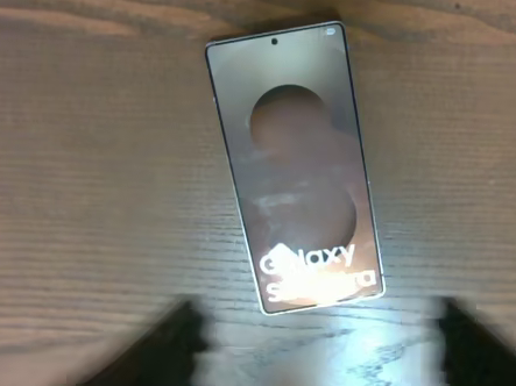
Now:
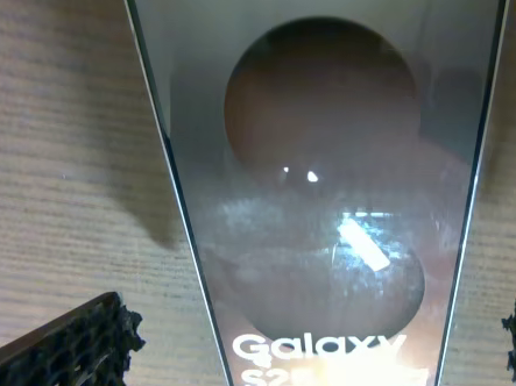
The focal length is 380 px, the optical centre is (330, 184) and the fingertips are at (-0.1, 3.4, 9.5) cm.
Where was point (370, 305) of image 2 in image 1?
[331, 227]
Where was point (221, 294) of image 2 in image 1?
[254, 230]
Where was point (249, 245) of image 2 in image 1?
[264, 194]
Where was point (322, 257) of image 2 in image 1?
[300, 197]
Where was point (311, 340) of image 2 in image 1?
[303, 254]
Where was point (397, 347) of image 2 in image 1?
[351, 253]
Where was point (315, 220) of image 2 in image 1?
[294, 176]
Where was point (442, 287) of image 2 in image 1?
[364, 207]
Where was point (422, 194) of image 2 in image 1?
[340, 156]
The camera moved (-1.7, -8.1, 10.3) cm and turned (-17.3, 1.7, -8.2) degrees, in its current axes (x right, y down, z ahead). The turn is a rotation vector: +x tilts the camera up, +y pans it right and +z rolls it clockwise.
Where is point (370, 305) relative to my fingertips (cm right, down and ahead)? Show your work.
Match in image 1: (331, 227)
Lens distortion: small
Corrected for the turn = (331, 227) rotated by (17.3, -1.7, 8.2) degrees = (322, 110)
Disparity in y = 110 - 305 = -195 px
Pixels from centre = 110 - 184 = -74 px
Depth = (focal length * move down - pixels from centre * move ahead) / disparity = (380 * (-8.1) - (-74) * 10.3) / (-195) = (-3078 - (-762.2)) / (-195) = -2315.8 / (-195) = 11.9 cm
Right of the camera = (x - centre x) * depth / focal length = (370 - 330) * 11.9 / 380 = 1.3 cm
Down from the camera = (y - centre y) * depth / focal length = (305 - 184) * 11.9 / 380 = 3.8 cm
From the fingertips = (right, down, depth) - fingertips = (1.3, 3.8, 11.9) - (-0.1, 3.4, 9.5) = (1.4, 0.4, 2.4) cm
Would the fingertips close on that exact spot? no
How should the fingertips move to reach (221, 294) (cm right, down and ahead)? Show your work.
Match in image 1: (254, 230)
Lens distortion: small
Corrected for the turn = (254, 230) rotated by (17.3, -1.7, 8.2) degrees = (243, 102)
Disparity in y = 102 - 294 = -192 px
Pixels from centre = 102 - 184 = -82 px
Depth = (focal length * move down - pixels from centre * move ahead) / disparity = (380 * (-8.1) - (-82) * 10.3) / (-192) = (-3078 - (-844.6)) / (-192) = -2233.4 / (-192) = 11.6 cm
Right of the camera = (x - centre x) * depth / focal length = (221 - 330) * 11.6 / 380 = -3.3 cm
Down from the camera = (y - centre y) * depth / focal length = (294 - 184) * 11.6 / 380 = 3.4 cm
From the fingertips = (right, down, depth) - fingertips = (-3.3, 3.4, 11.6) - (-0.1, 3.4, 9.5) = (-3.2, 0.0, 2.1) cm
Would the fingertips close on that exact spot? no
